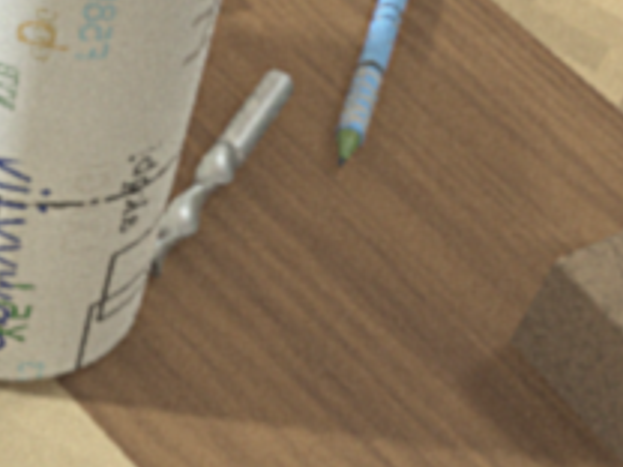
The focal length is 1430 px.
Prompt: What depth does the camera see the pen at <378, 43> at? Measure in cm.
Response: 46.4 centimetres

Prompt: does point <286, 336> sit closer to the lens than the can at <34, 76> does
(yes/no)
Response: No

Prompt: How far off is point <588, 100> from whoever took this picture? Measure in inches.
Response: 19.3 inches

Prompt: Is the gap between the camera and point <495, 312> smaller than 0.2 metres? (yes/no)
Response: No

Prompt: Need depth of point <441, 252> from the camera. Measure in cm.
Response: 41.6 centimetres

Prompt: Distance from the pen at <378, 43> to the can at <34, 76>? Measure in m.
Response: 0.204 metres

